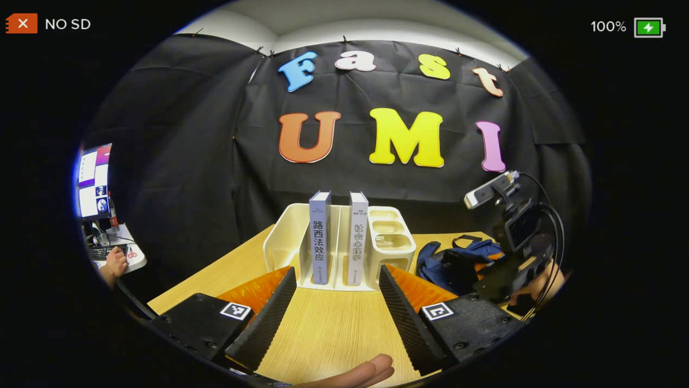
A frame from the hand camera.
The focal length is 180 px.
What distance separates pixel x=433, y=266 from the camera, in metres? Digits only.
0.371
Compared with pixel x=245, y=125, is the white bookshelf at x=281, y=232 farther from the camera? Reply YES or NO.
NO
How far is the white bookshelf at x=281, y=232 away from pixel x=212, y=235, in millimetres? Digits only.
530
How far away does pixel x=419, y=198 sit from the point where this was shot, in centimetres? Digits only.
68.5
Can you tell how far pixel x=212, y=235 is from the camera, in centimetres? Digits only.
62.9
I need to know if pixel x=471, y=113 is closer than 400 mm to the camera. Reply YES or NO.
NO
